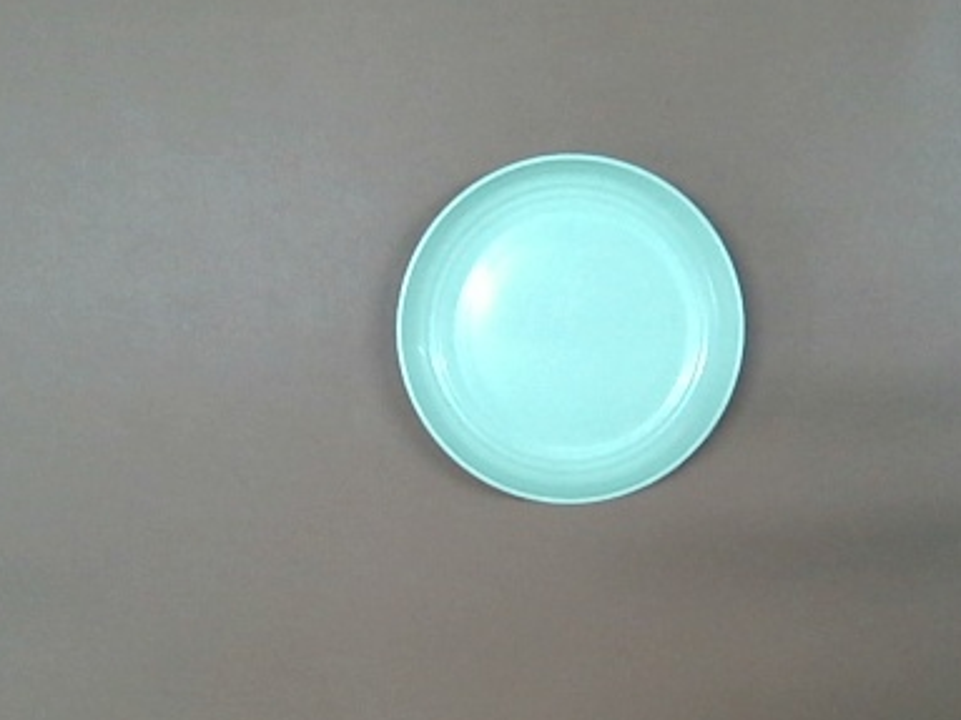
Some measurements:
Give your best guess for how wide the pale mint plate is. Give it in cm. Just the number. 20.0
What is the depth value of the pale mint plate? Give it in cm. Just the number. 57.9
